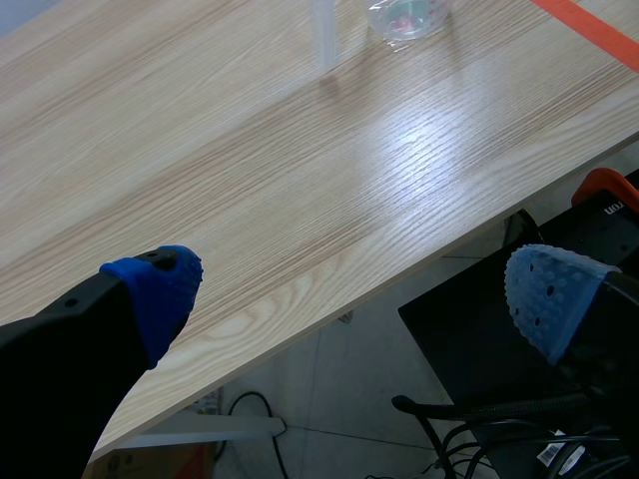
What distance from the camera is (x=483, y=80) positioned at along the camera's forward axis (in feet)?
1.017

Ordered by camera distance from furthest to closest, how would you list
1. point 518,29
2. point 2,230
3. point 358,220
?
point 2,230 → point 518,29 → point 358,220

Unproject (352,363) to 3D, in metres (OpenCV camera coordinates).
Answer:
(0.073, 0.283, 0.953)

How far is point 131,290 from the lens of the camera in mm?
85

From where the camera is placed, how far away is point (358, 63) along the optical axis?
351mm

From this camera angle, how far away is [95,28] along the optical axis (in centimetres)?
49.2

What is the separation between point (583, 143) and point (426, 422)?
547 mm

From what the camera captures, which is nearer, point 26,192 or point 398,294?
point 26,192

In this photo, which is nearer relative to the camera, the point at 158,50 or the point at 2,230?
the point at 2,230

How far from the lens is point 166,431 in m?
0.520

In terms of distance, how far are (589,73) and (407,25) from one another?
150 mm

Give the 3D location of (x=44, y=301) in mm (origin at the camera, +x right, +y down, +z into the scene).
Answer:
(-241, 47, 337)

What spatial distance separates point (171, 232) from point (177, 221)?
11mm

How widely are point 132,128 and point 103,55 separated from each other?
0.142 meters

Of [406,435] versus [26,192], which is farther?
[406,435]

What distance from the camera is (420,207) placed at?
282 mm

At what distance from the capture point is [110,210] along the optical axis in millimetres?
361

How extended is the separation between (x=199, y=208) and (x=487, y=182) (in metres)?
0.229

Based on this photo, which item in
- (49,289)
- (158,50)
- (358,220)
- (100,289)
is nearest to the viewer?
(100,289)

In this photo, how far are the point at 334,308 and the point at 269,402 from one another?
0.796 metres

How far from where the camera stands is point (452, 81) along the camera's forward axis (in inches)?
12.49

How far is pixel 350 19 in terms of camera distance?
37.6 cm

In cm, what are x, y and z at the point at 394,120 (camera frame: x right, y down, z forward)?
(5.8, -10.3, 31.7)
